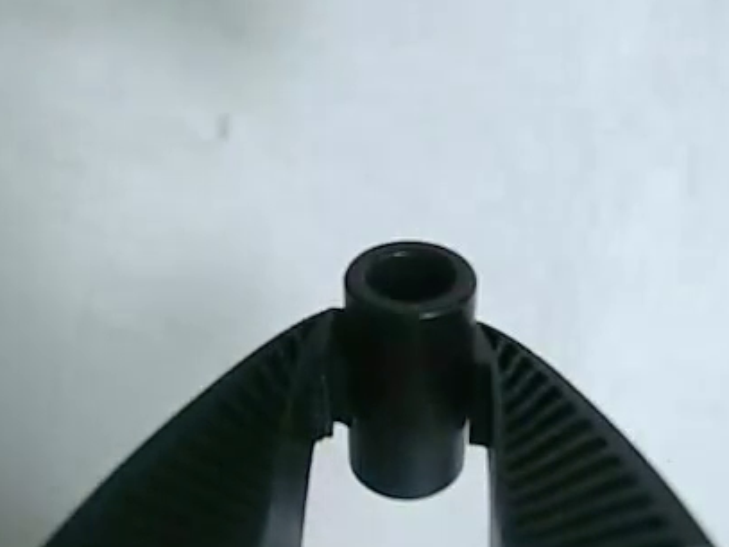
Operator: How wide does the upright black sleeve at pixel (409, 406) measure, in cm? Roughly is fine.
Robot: Approximately 2 cm
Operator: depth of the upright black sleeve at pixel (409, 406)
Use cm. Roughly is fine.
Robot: Approximately 13 cm
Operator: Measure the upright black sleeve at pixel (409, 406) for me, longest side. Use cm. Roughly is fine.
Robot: Approximately 4 cm
